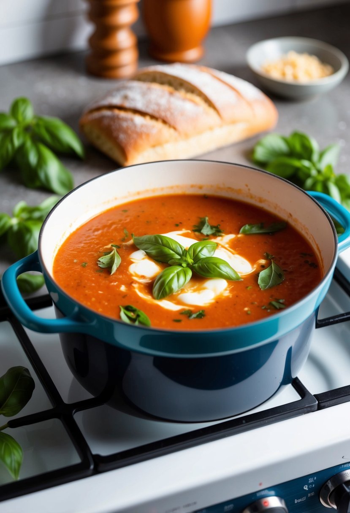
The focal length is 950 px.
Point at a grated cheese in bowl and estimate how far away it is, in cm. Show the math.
Location: (297, 68)
Edge pixels: (261, 66), (333, 69)
Span in pixels = sqrt((333 - 261)**2 + (69 - 66)**2) = 72 px
Actual span ~ 8.7 cm
Depth = focal length * actual span / span in pixels = 950 * 8.7 / 72 = 114.8 cm
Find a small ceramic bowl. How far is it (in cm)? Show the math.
Location: (299, 47)
Edge pixels: (247, 60), (347, 71)
Span in pixels = sqrt((347 - 247)**2 + (71 - 60)**2) = 101 px
Actual span ~ 12.3 cm
Depth = focal length * actual span / span in pixels = 950 * 12.3 / 101 = 115.7 cm
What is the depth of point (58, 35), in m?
1.23
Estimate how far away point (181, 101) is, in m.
1.01
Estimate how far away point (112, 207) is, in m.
0.80
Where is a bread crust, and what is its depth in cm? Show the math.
Location: (175, 114)
Edge pixels: (80, 125), (272, 103)
Span in pixels = sqrt((272 - 80)**2 + (125 - 103)**2) = 193 px
Actual span ~ 20.7 cm
Depth = focal length * actual span / span in pixels = 950 * 20.7 / 193 = 101.9 cm
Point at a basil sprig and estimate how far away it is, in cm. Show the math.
Location: (182, 263)
Edge pixels: (135, 244), (238, 275)
Span in pixels = sqrt((238 - 135)**2 + (275 - 244)**2) = 108 px
Actual span ~ 8.3 cm
Depth = focal length * actual span / span in pixels = 950 * 8.3 / 108 = 73.0 cm
